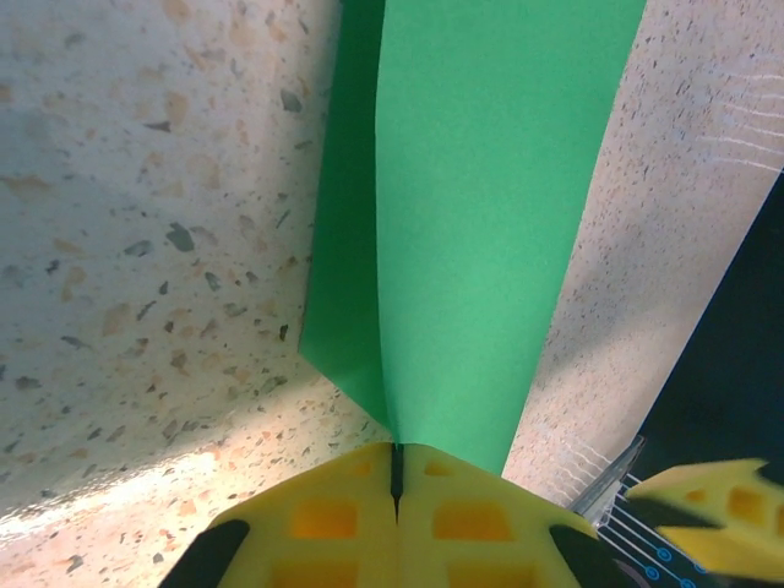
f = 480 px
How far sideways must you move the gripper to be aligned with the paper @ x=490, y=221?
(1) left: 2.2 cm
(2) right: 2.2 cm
(2)
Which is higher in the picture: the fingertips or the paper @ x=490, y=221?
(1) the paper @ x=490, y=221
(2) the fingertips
(1)
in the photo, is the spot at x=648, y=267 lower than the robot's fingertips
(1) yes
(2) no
(2)
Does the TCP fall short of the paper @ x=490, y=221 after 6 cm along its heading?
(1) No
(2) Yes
(1)
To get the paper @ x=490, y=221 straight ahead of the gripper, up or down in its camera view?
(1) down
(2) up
(2)
